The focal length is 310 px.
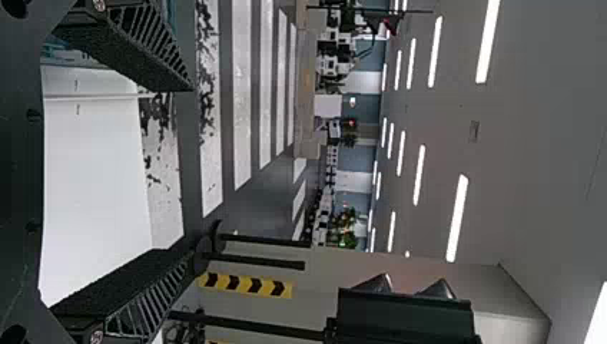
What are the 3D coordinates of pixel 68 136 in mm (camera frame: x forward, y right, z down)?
(457, -350, -50)

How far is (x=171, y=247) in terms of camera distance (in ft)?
7.070

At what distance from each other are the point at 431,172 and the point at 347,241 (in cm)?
546.1

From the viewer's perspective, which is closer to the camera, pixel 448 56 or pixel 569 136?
pixel 569 136

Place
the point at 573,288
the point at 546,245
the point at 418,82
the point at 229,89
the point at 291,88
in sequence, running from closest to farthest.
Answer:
the point at 573,288
the point at 546,245
the point at 229,89
the point at 291,88
the point at 418,82

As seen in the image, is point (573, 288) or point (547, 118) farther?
point (547, 118)

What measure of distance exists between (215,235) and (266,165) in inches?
74.37

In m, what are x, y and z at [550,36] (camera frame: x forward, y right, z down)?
(2.479, 1.988, -1.080)

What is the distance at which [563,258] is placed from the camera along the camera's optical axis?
2.141 m

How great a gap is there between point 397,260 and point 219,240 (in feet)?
5.613

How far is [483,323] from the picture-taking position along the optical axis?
2.269 meters

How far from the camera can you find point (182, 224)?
2.287 m

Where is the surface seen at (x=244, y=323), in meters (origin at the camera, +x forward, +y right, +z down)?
(1.710, -0.329, 0.845)

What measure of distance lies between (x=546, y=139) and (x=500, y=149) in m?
0.720

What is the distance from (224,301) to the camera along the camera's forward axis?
2.630 m

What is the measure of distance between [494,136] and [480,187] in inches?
23.86

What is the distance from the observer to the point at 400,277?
2706 millimetres

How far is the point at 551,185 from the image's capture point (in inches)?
91.45

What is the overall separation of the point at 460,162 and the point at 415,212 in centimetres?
240.9

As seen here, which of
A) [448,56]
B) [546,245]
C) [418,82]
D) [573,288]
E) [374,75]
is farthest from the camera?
[374,75]

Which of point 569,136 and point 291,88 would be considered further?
point 291,88

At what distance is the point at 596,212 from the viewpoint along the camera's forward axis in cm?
190.0

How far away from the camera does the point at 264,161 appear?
14.405 feet
